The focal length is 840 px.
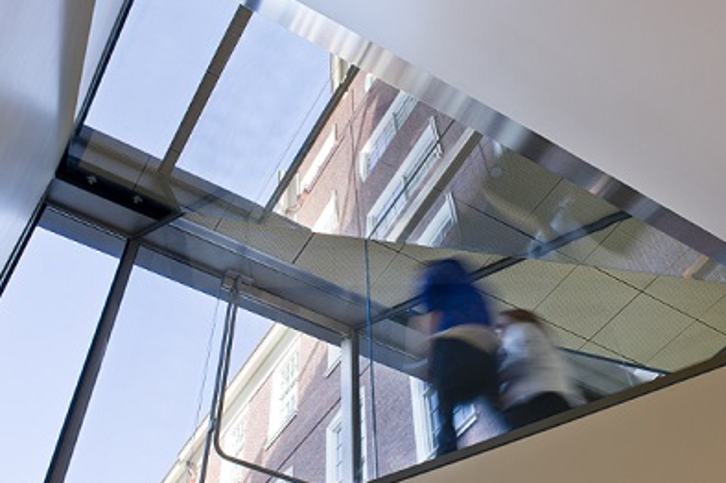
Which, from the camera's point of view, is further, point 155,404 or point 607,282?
point 155,404

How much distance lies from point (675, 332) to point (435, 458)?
74 cm

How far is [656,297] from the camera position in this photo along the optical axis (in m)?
2.29

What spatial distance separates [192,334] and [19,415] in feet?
2.55

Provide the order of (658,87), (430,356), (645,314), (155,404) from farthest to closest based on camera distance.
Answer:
1. (155,404)
2. (430,356)
3. (645,314)
4. (658,87)

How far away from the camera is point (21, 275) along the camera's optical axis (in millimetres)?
3623

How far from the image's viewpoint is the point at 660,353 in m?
2.14

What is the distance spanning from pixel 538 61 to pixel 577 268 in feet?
4.03

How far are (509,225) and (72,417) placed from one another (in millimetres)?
2002

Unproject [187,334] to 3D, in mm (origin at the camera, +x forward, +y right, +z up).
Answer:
(3715, -776, -411)

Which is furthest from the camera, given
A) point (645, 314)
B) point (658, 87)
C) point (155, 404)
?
point (155, 404)

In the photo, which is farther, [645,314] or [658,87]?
[645,314]

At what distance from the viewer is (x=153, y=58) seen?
329 cm

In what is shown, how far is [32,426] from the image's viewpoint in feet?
10.7

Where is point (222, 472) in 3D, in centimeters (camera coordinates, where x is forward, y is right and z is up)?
(302, -51, -83)

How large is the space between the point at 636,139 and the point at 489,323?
150 centimetres

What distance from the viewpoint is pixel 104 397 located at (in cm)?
354

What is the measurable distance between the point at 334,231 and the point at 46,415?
137cm

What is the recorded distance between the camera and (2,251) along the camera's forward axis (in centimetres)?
303

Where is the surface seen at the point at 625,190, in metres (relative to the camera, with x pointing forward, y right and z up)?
(1.67, 0.52, 0.10)

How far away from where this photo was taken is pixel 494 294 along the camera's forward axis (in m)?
2.85

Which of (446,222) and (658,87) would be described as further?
(446,222)

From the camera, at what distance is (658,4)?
1.16m
